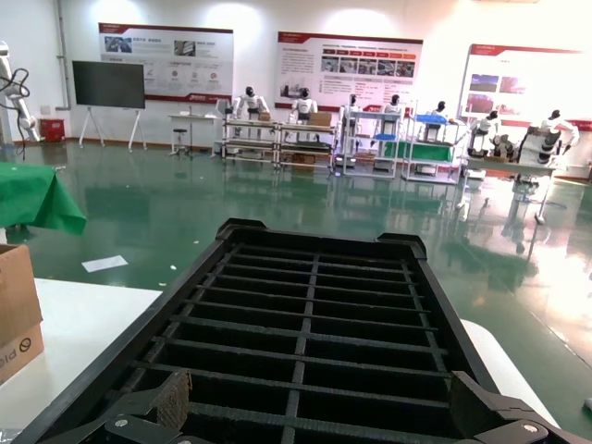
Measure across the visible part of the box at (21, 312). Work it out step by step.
Actual span: about 16.8 cm
Edges: (21, 245), (21, 367)
Apparent span = 367 - 245 = 122 px
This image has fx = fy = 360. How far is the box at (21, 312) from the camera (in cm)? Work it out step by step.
Depth = focal length * actual span / apparent span = 360 * 16.8 / 122 = 49.6 cm
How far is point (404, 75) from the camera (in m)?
5.883
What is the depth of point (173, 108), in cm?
641.7
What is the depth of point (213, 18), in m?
5.969
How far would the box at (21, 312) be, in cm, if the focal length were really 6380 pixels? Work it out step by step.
Depth = focal length * actual span / apparent span = 6380 * 16.8 / 122 = 878.6 cm
